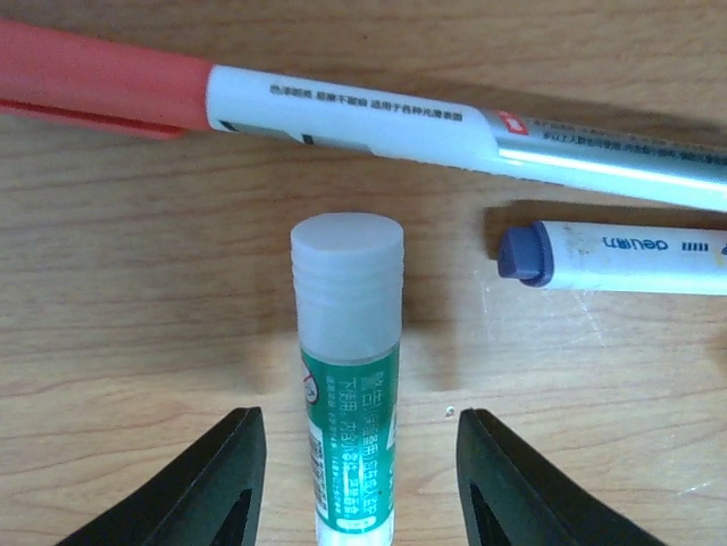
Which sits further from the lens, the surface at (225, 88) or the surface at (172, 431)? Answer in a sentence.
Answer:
Looking at the surface at (172, 431) and the surface at (225, 88), the one further back is the surface at (172, 431).
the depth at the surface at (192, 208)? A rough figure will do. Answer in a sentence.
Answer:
The image puts the surface at (192, 208) at a depth of 9 cm.
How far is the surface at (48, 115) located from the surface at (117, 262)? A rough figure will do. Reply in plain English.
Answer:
Straight-line distance, the surface at (48, 115) to the surface at (117, 262): 3 cm.
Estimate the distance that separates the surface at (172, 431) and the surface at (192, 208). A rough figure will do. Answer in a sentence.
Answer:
The actual distance between the surface at (172, 431) and the surface at (192, 208) is close to 6 cm.
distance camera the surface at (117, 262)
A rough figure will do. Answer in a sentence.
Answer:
The range from the camera to the surface at (117, 262) is 9 cm.
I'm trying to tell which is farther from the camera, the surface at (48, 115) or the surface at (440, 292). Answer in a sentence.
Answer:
Of the surface at (48, 115) and the surface at (440, 292), the camera is farther from the surface at (440, 292).
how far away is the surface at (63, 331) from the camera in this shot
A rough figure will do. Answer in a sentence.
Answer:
The z-distance from the camera to the surface at (63, 331) is 10 cm.
